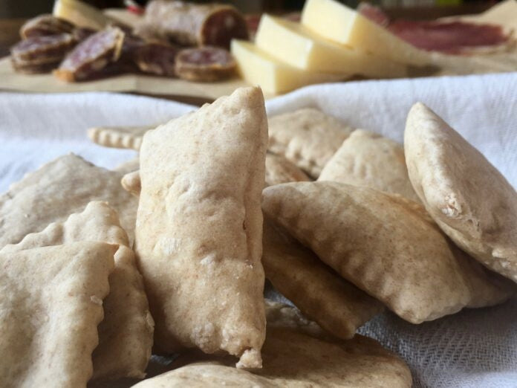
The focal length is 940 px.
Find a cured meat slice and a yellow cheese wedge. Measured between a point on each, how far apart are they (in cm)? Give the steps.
Cured meat slice: at (449, 35), depth: about 62.1 cm
Yellow cheese wedge: at (319, 50), depth: about 50.0 cm
Offset across the image: about 9.8 cm
Depth offset = 62.1 - 50.0 = 12.1 cm
Total distance = sqrt(offset across the image^2 + depth offset^2) = sqrt(9.8^2 + 12.1^2) = 15.6 cm
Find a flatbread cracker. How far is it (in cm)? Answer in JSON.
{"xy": [206, 228], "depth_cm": 31.2}
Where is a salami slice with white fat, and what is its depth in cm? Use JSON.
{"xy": [91, 55], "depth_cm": 53.9}
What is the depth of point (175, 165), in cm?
32.1
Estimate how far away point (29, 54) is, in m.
0.554
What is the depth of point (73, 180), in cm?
37.3
